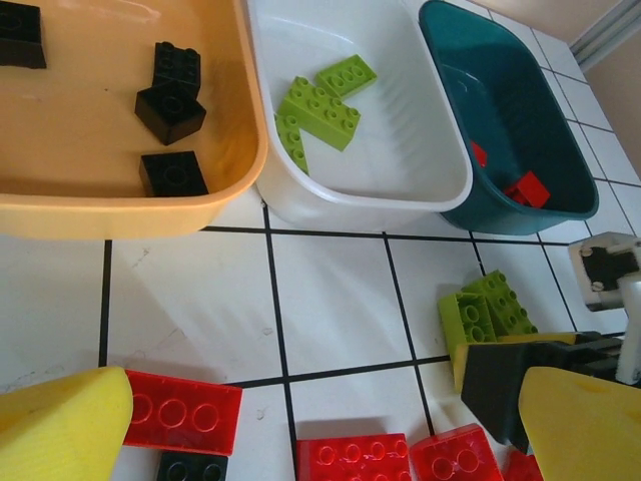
Is the orange container at (100, 90) neither left of the centre nor in the exact middle of the photo?
A) no
B) yes
=> A
Relative to the orange container at (100, 90), is steering to the right a move toward or away from it?
A) away from
B) toward
=> A
